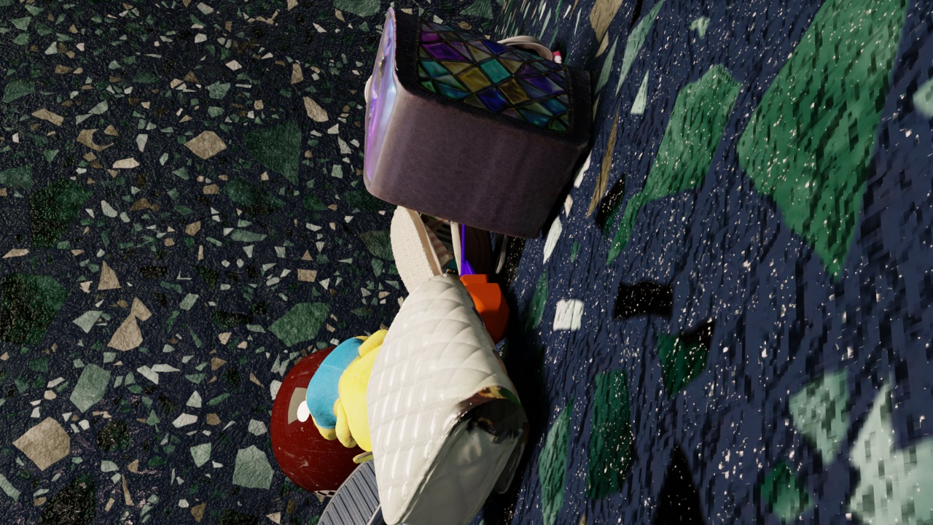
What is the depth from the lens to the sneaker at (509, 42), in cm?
87.5
